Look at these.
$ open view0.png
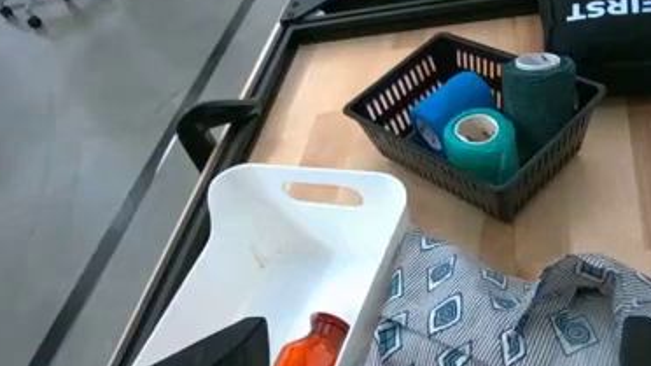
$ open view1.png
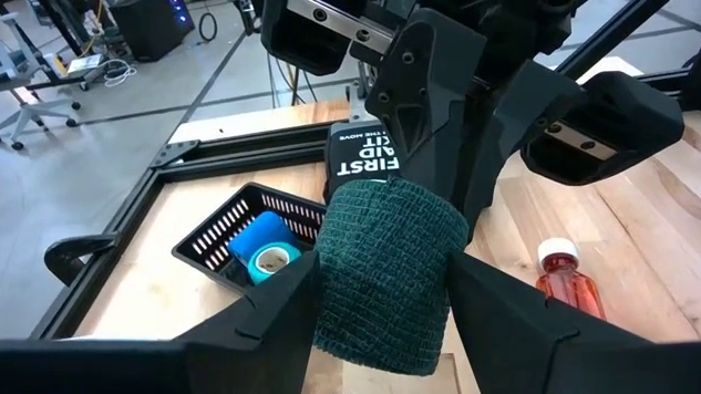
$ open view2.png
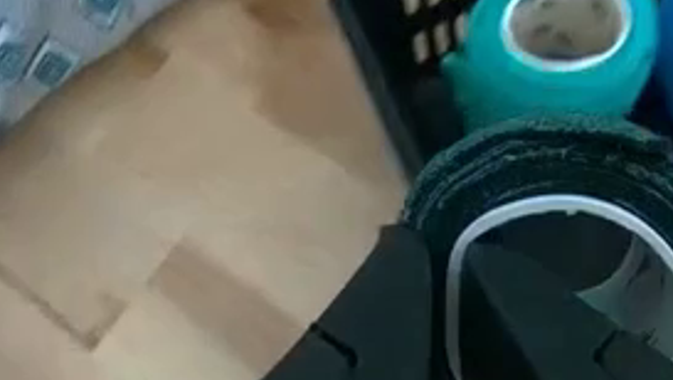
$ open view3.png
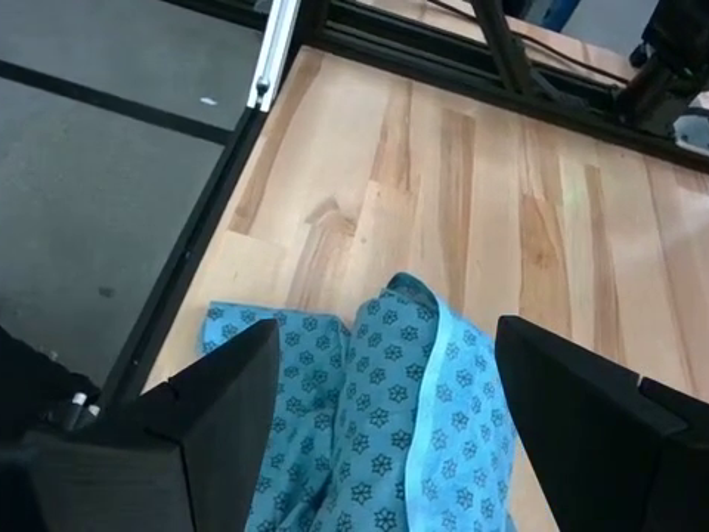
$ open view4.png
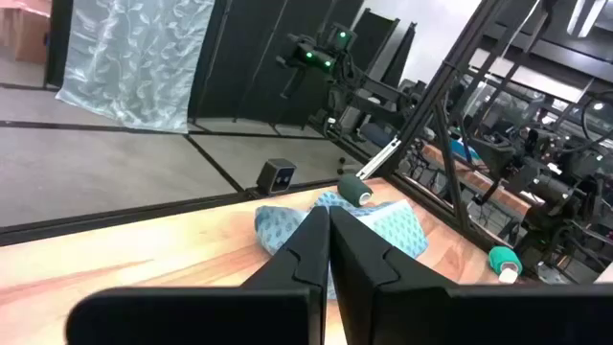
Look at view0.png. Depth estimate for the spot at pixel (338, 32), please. Approximately 60 centimeters
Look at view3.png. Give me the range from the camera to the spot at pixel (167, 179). Approximately 128 centimeters
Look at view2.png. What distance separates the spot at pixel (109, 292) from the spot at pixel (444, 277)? Approximately 18 centimeters
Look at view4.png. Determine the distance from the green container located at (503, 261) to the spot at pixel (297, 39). Approximately 74 centimeters
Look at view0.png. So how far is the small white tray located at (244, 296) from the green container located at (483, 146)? Approximately 19 centimeters
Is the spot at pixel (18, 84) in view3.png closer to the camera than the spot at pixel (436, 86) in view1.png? No
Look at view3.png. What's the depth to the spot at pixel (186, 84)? Approximately 148 centimeters
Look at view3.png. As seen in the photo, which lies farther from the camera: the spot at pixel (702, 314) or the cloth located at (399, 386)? The spot at pixel (702, 314)
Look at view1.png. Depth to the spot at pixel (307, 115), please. Approximately 60 centimeters
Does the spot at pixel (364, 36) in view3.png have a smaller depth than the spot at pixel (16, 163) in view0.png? Yes
